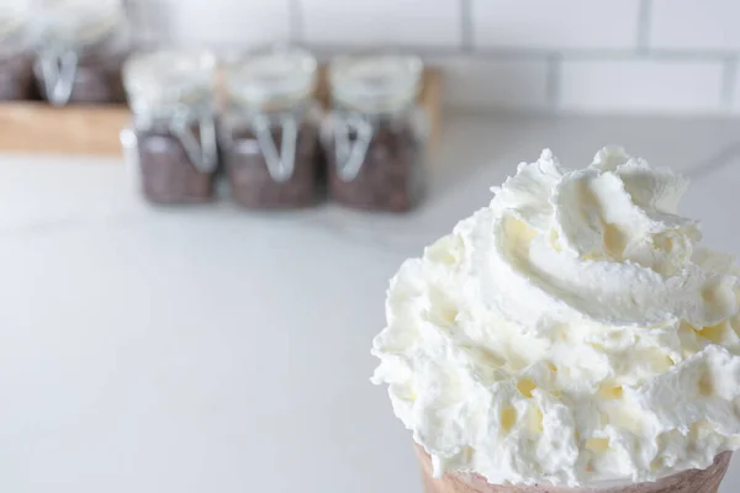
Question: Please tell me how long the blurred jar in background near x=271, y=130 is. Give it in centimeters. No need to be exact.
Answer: close to 11 centimeters

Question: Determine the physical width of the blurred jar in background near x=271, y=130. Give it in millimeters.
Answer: 69 millimeters wide.

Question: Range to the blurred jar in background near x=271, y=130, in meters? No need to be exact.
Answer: It's 1.12 meters away.

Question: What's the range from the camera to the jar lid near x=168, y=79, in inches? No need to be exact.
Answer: The camera is 45 inches from the jar lid near x=168, y=79.

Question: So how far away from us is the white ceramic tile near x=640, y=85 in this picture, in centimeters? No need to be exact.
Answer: It's about 122 centimeters away.

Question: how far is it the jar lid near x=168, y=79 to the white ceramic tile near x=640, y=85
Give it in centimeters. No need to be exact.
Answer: Estimated: 36 centimeters.

